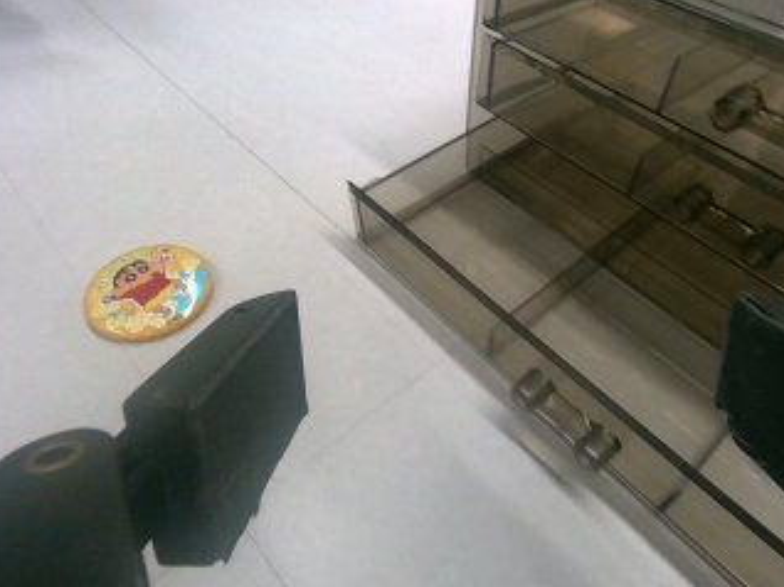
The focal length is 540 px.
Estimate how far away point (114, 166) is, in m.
0.25
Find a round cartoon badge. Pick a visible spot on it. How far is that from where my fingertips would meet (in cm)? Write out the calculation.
Where the fingertips would meet: at (505, 321), depth ≈ 11.2 cm
Round cartoon badge: at (149, 292), depth ≈ 19.3 cm
Ahead = object depth - fingertip depth = 19.3 - 11.2 = 8.1 cm
Right of the fingertips ≈ -12.2 cm
Down from the fingertips ≈ -0.6 cm
Total distance = sqrt(ahead^2 + right^2 + down^2) = sqrt(8.1^2 + (-12.2)^2 + (-0.6)^2) = 14.7 cm
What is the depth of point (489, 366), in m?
0.19
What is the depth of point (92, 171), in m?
0.24
